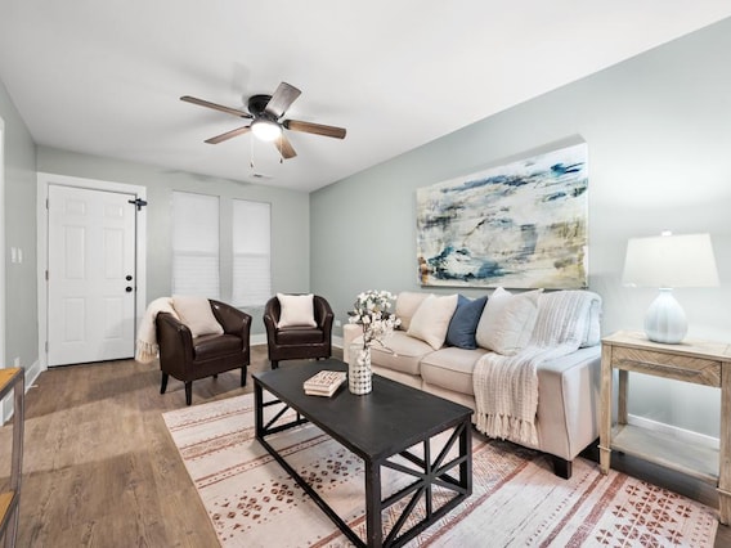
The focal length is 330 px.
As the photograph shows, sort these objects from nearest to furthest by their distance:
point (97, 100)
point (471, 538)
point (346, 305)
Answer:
point (471, 538) < point (97, 100) < point (346, 305)

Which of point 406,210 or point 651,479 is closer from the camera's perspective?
point 651,479

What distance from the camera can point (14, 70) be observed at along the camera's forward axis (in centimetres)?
223

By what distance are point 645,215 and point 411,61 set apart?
1.85m

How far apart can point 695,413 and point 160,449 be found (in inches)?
130

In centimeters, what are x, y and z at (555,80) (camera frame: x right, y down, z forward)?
(139, -143, 253)

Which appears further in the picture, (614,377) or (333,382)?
(614,377)

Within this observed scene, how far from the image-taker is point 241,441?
213 centimetres

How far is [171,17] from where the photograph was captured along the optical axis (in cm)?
180

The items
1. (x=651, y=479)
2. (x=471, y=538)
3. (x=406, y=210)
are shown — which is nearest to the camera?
(x=471, y=538)

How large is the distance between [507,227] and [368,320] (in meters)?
1.77

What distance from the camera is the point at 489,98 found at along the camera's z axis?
2746 mm

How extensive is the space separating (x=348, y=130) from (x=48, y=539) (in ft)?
11.1

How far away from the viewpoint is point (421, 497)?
5.35ft

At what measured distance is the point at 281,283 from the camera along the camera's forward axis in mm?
5393

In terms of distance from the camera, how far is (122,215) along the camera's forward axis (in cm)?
402

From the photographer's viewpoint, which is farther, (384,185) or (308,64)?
(384,185)

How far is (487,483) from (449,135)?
301cm

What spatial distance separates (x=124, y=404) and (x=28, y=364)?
1310 millimetres

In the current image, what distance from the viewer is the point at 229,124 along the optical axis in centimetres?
309

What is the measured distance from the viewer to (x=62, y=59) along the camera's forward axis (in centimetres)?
213

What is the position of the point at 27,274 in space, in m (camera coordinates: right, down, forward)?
(-3.33, 0.01, 3.10)

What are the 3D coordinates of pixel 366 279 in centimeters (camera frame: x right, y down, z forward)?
(-1, 8, 449)
